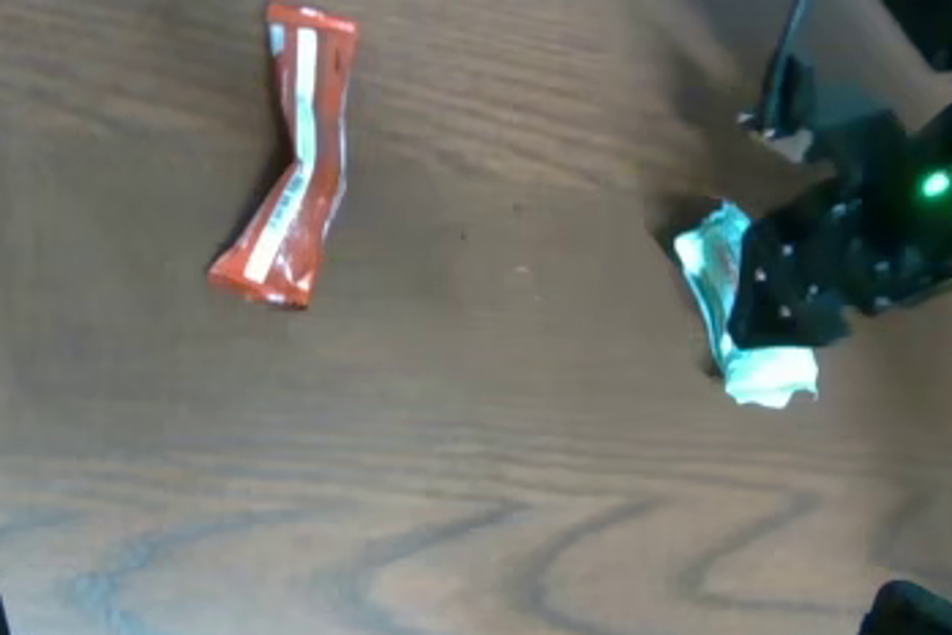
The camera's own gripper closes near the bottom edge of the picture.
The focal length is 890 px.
How far ahead of the fingertips, along the approach axis, is the crinkled packet near (773, 372), in centimetres? Tell me briefly.

36.1 cm.

Identify whether the orange packet near (271, 262) is left or right of the gripper in the image. Tell me briefly.

Left, judging by the image.

Left of the end effector or right of it, where's the crinkled packet near (773, 372)? Tell me briefly.

My answer: right.

Estimate how much forward motion is left before the fingertips draw level with the orange packet near (271, 262). Report lengths in centimetres. Tell me briefly.

Something like 32.8 cm.

